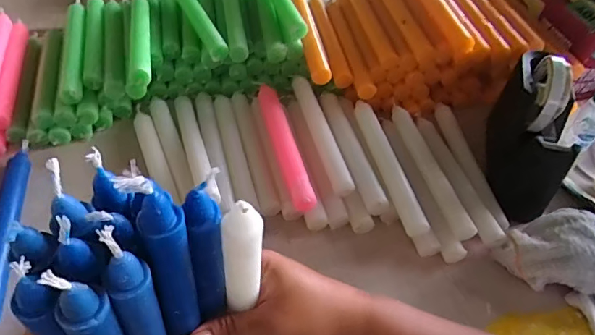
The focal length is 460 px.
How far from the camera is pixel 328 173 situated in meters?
0.500

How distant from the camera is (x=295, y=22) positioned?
0.566 metres

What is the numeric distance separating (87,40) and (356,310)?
486 mm

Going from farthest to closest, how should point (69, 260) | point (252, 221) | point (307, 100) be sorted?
1. point (307, 100)
2. point (252, 221)
3. point (69, 260)

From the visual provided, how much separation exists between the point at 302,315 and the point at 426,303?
0.623ft

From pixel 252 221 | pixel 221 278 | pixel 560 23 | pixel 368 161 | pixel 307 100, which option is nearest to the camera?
pixel 252 221

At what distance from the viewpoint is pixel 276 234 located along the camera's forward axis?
46.2cm

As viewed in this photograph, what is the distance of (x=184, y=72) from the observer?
1.964 feet

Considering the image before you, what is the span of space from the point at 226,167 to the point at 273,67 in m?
0.187

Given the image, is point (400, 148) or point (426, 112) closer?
point (400, 148)

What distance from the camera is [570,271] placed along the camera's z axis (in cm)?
42.4

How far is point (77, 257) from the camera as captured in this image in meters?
0.214

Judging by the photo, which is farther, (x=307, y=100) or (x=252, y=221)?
(x=307, y=100)

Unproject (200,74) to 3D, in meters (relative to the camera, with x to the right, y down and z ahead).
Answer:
(-0.125, -0.121, 0.602)

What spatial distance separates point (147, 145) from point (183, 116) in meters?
0.063

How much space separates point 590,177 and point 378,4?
0.356 metres

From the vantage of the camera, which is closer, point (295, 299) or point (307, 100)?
point (295, 299)

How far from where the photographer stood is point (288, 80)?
0.627 m

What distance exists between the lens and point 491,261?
1.483ft

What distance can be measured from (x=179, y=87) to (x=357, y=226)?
299 mm

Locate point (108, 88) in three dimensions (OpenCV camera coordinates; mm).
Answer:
(-218, -91, 538)

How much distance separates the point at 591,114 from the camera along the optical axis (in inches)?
19.71

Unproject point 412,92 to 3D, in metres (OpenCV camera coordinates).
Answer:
(0.148, -0.097, 0.596)
